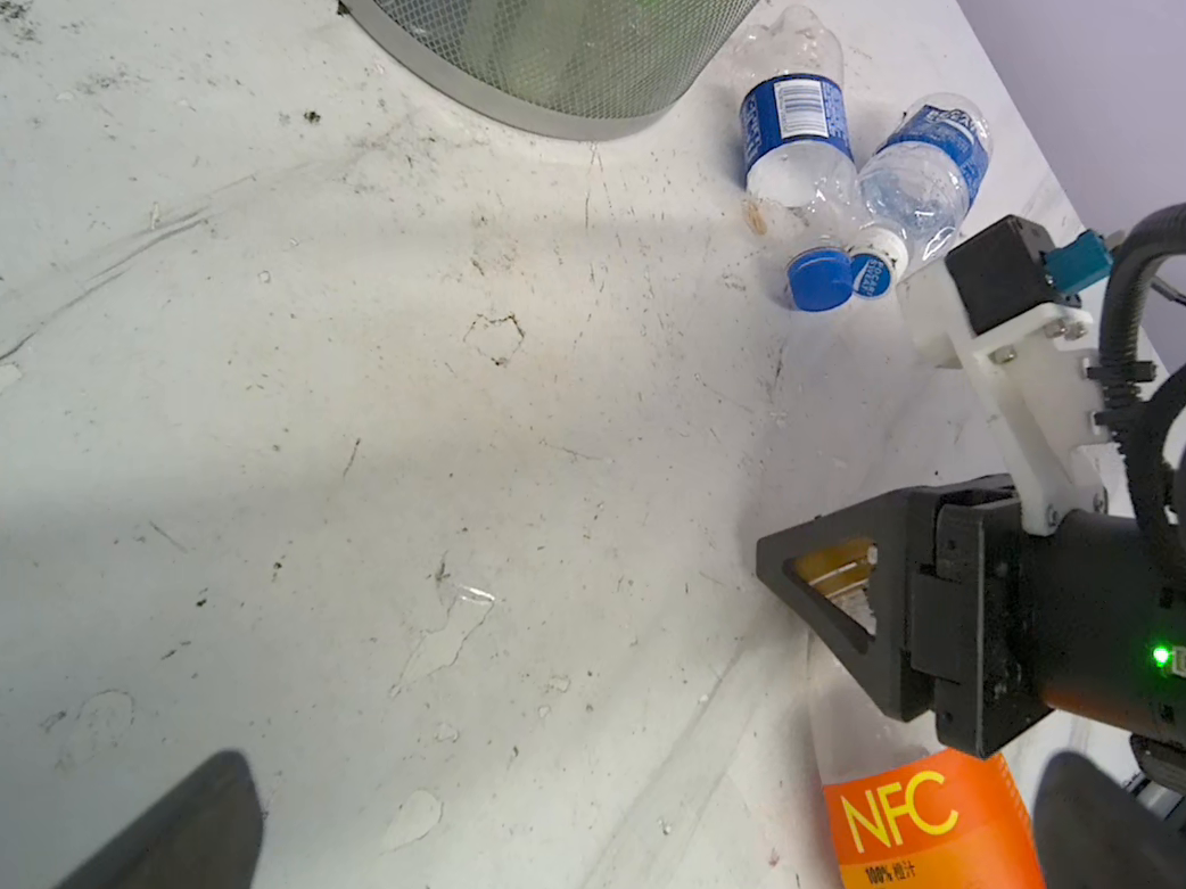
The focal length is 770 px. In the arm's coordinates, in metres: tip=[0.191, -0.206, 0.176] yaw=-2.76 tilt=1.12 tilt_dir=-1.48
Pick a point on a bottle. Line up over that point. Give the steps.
Bottle: at (942, 886)
Where the gripper would land: (349, 861)
Gap right in the picture ≈ 0.173 m
Gap up in the picture ≈ -0.007 m
Picture right, in the arm's axes = (cos(yaw), sin(yaw)) = (cos(-2.76), sin(-2.76)) = (-0.928, -0.372)
Picture up, in the arm's axes = (-sin(yaw), cos(yaw)) = (0.372, -0.928)
Move = gap right × picture right + gap up × picture up = 0.173 × (-0.928, -0.372) + (-0.007) × (0.372, -0.928) = (-0.163, -0.058) m
Target = tip + move = (0.191, -0.206) + (-0.163, -0.058) = (0.028, -0.264) m
Distance to move = √((-0.163)² + (-0.058)²) = 0.173 m
Lined up to begin with (within 0.02 m)? 0.173 ≥ 0.02, so no
